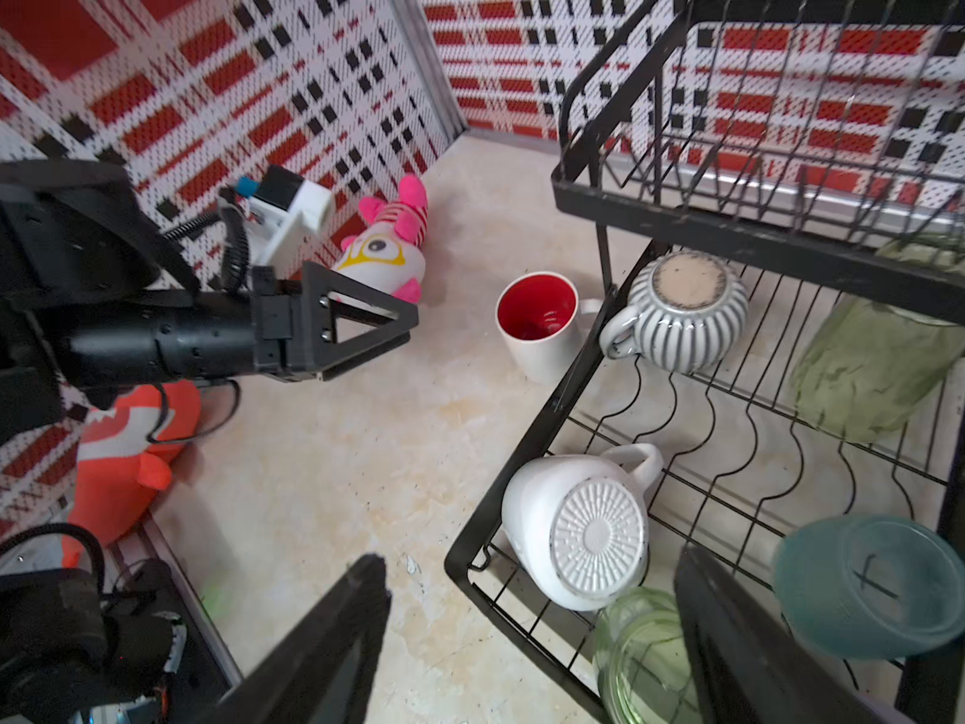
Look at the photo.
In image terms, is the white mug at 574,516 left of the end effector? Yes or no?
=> No.
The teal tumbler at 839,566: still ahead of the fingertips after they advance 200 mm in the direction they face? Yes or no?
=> No.
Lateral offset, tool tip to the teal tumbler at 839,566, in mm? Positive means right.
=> +168
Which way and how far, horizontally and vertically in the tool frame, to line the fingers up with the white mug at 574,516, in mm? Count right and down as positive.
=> +29, +118
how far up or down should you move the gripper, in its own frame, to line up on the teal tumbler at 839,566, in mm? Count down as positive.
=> +106
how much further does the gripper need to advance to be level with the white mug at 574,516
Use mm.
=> 131
